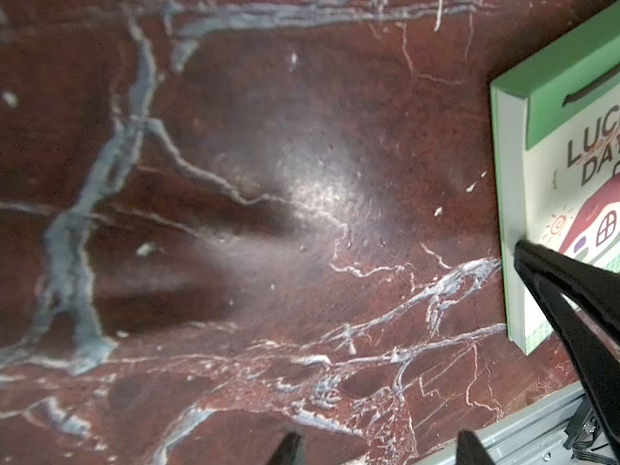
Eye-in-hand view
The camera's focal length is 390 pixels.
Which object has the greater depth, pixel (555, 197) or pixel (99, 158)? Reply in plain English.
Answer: Of pixel (555, 197) and pixel (99, 158), the more distant from the viewpoint is pixel (555, 197).
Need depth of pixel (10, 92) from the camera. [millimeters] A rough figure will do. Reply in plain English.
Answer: The depth of pixel (10, 92) is 77 mm.
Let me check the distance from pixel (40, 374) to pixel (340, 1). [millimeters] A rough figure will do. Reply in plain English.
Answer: The distance from pixel (40, 374) to pixel (340, 1) is 107 mm.
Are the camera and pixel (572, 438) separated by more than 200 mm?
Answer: Yes
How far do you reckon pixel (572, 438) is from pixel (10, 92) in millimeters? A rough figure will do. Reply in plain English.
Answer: Pixel (572, 438) and pixel (10, 92) sit about 449 mm from each other.
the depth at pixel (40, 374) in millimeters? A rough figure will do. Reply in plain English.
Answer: Pixel (40, 374) appears at a camera distance of 105 mm.
